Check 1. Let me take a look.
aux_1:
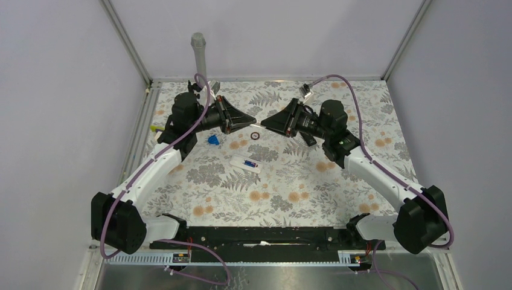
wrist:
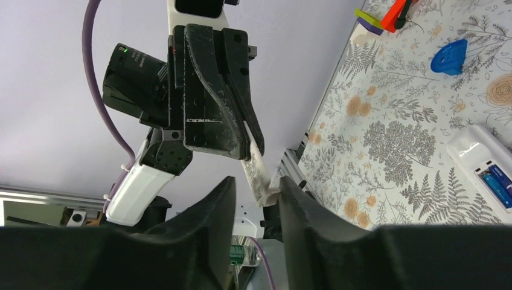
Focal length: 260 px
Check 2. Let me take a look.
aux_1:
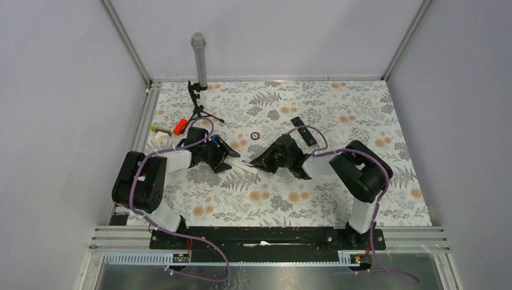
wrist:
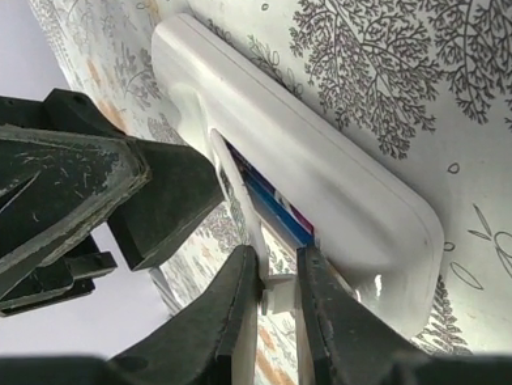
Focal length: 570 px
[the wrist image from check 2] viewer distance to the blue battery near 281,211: 163mm
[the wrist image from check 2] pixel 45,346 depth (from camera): 694mm
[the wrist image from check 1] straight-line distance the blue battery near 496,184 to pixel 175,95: 348mm
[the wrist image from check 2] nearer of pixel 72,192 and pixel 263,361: Pixel 72,192
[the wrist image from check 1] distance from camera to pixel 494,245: 32mm
